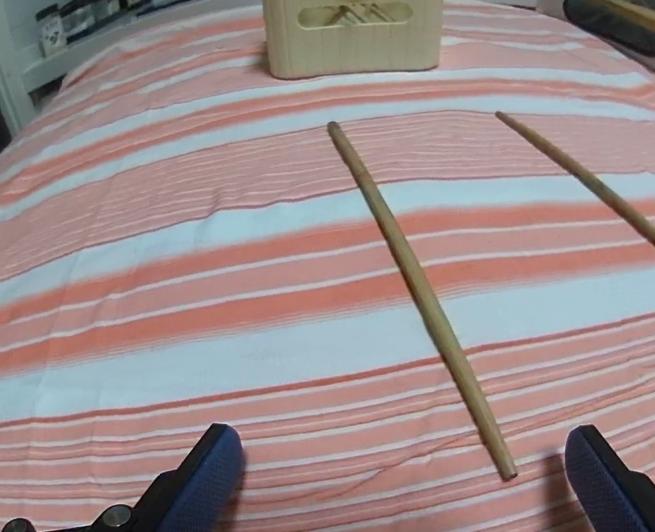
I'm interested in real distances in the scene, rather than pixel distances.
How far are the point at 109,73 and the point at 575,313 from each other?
0.674 m

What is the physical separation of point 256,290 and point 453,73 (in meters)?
0.287

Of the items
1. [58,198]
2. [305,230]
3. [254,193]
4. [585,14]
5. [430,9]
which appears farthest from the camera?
[585,14]

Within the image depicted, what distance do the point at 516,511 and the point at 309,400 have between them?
0.249 ft

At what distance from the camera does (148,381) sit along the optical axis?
0.147 m

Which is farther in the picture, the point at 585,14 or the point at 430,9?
the point at 585,14

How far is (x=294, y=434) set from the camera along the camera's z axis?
12.5cm

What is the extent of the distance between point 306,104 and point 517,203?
18.2cm

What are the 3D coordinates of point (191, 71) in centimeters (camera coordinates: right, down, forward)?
(-16.3, -22.3, 42.1)

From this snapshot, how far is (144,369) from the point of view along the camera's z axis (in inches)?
5.95

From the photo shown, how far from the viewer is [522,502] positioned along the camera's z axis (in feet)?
0.318

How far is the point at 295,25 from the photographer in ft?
1.050

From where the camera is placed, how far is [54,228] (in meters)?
0.239

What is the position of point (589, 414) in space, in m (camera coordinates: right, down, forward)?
(0.088, 0.049, 0.112)

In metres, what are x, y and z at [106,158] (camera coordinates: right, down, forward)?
(-0.183, -0.090, 0.296)

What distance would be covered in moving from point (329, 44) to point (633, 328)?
0.325 m

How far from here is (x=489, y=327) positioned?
0.144 meters

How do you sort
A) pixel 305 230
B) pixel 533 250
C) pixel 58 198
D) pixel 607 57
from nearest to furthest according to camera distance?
pixel 533 250
pixel 305 230
pixel 58 198
pixel 607 57

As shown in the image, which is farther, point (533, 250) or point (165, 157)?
point (165, 157)

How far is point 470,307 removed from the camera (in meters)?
0.152

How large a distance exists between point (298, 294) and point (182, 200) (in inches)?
4.32

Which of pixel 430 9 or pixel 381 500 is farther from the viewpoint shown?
pixel 430 9

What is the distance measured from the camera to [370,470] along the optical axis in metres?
0.113
